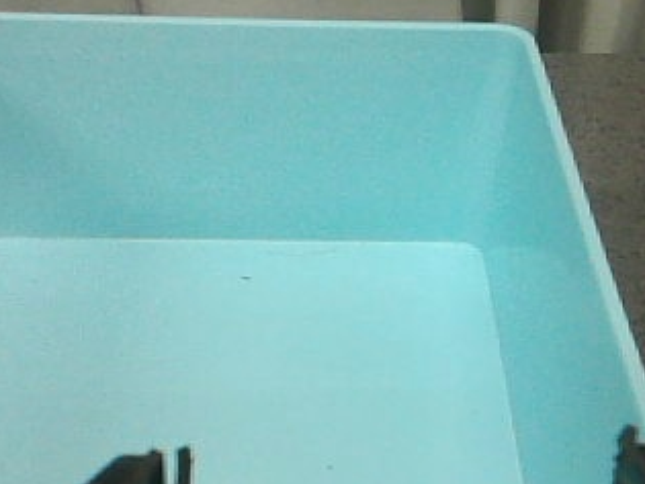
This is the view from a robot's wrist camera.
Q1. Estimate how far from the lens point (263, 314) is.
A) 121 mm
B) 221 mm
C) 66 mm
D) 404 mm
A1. D

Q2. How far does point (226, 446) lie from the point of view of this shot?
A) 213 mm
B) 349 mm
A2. B

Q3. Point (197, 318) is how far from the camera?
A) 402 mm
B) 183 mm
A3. A

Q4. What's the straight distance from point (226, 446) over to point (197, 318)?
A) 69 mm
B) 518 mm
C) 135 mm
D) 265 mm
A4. A

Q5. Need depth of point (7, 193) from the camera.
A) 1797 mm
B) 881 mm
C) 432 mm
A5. C

